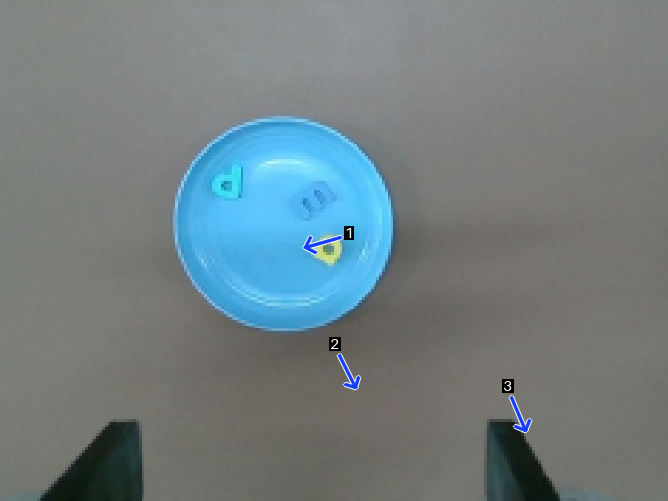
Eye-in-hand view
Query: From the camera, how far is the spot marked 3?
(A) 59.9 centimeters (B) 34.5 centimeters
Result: (A)
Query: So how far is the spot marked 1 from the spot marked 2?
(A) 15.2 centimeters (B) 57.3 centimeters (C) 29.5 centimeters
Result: (A)
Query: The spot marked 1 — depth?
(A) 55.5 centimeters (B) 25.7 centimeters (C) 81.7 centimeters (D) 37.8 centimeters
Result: (A)
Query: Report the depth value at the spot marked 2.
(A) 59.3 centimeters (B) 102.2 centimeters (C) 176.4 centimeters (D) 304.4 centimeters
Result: (A)
